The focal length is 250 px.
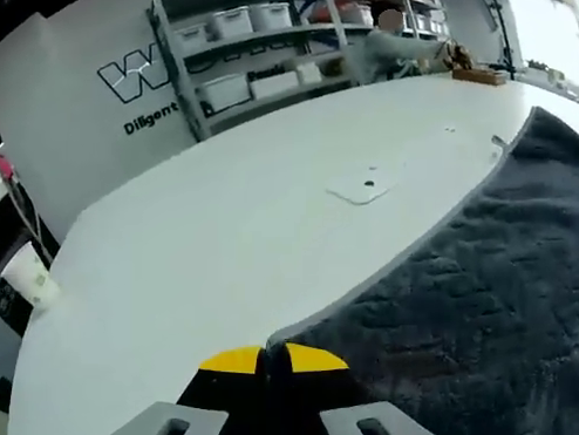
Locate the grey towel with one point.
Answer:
[501, 296]

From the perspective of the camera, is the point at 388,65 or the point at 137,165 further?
the point at 137,165

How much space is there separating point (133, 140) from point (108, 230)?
2.01 metres

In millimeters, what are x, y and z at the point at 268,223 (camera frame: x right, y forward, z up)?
(-19, 230, -5)

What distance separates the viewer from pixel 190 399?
0.06 metres

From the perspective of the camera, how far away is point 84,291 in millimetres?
215

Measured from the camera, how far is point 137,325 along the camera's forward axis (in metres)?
0.16

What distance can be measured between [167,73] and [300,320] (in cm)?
244.7

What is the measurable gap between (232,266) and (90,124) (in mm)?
2347

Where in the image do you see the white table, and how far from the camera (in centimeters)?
(231, 237), 22.7 centimeters

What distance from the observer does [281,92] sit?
204.8cm

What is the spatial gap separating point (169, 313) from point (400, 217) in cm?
19.8

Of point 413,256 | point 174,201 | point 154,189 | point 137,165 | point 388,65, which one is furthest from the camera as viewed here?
point 137,165

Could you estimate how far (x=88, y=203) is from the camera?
5.729 ft

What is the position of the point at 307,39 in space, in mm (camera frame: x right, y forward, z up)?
(248, 2311, 2044)

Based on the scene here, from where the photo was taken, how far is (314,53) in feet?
7.98

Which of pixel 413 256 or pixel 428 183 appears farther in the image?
pixel 428 183

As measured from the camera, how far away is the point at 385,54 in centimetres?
121.8

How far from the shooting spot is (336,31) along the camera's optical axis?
182.5 centimetres
